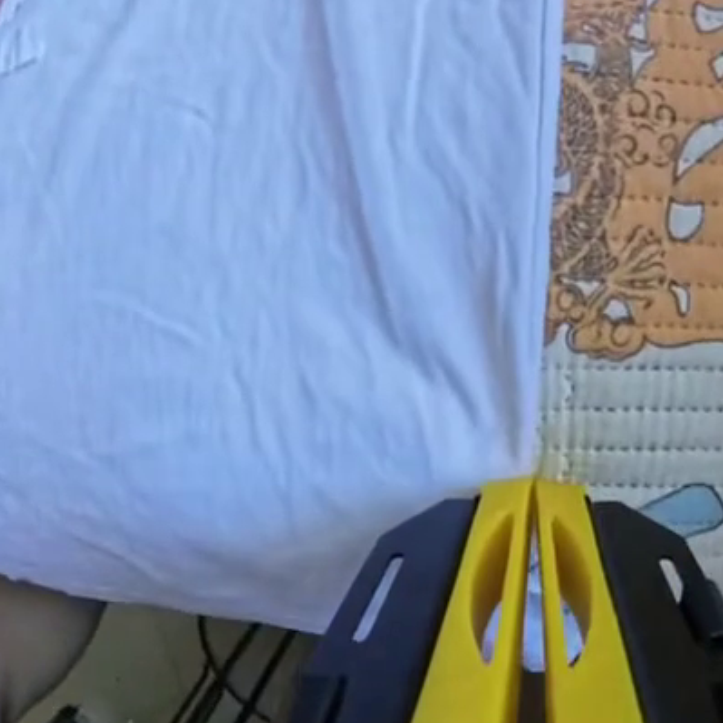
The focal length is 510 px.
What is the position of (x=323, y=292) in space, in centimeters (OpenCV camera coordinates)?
(-1.2, -2.1, 15.9)

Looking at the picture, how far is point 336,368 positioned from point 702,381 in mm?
113

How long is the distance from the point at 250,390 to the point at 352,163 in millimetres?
75

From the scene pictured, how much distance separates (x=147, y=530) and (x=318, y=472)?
0.257ft

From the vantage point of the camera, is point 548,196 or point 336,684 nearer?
point 336,684

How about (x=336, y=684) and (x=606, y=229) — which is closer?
(x=336, y=684)

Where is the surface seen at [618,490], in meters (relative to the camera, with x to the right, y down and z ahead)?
(0.078, 0.038, 0.139)

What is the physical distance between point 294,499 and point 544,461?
0.083 meters

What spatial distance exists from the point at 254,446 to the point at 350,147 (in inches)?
3.80

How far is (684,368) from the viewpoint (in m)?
0.133

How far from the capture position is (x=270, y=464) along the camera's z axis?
170 mm

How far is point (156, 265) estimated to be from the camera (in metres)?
0.172

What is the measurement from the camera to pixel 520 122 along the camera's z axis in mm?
142

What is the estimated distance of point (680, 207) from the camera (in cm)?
13.2

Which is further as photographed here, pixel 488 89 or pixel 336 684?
pixel 488 89

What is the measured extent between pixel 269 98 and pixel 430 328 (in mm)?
90

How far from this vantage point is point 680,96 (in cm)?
13.0

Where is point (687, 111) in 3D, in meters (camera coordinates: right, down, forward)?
(0.090, -0.084, 0.129)

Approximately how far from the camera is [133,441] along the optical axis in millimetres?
181

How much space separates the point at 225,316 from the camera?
167 mm

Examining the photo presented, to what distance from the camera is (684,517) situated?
0.135 metres
